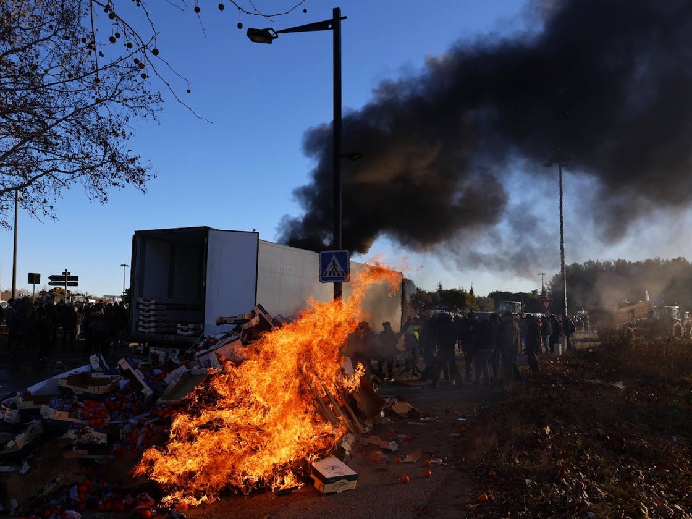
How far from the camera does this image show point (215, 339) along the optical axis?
26.4ft

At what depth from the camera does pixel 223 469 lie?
5.05 metres

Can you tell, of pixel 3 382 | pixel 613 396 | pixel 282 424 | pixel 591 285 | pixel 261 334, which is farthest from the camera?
pixel 591 285

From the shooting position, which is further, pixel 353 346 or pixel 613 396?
pixel 353 346

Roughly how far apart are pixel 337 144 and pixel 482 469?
21.6 ft

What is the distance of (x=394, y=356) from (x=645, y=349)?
23.9ft

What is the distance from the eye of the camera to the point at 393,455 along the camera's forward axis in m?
6.54

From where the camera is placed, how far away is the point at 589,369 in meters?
12.8

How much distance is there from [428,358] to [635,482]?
704 centimetres

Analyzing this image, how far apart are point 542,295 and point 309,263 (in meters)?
61.2

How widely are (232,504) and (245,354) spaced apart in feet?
6.39

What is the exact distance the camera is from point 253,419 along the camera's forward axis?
547cm

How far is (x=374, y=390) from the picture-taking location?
315 inches

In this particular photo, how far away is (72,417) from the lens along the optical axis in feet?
18.6

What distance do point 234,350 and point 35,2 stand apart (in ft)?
15.7

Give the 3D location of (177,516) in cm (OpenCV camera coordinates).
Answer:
(-158, 240, 447)

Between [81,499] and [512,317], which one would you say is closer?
[81,499]

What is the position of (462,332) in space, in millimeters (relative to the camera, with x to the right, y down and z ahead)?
(3094, 1945, 12577)

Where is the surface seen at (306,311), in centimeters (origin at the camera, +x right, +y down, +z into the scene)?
(-69, 90, 824)

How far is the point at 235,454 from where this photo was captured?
5183 millimetres

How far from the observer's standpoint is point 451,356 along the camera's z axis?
38.6 ft

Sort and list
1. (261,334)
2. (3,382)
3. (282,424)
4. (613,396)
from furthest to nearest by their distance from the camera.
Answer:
1. (3,382)
2. (613,396)
3. (261,334)
4. (282,424)
